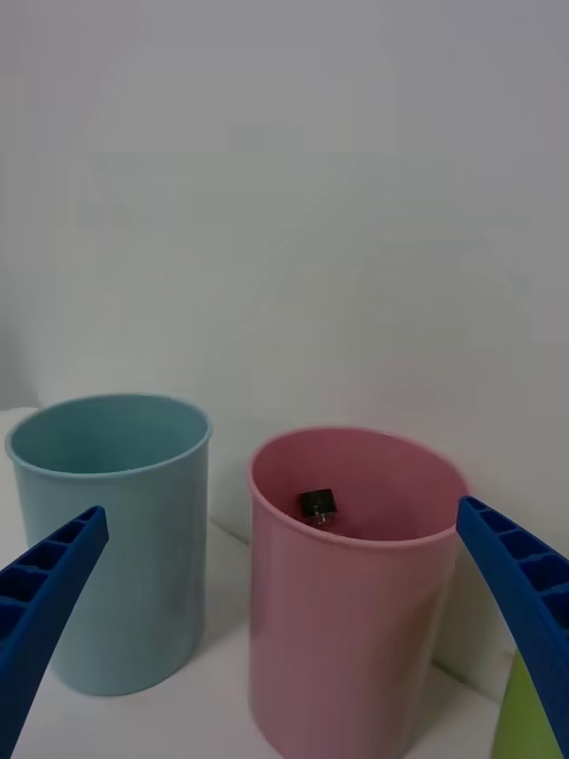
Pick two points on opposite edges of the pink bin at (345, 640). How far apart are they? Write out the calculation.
Actual size ~ 14.0 cm
Edge pixels: (250, 593), (445, 593)
Apparent size = 445 - 250 = 195 px
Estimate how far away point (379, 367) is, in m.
0.415
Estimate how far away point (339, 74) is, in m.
0.376
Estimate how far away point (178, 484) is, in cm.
35.8
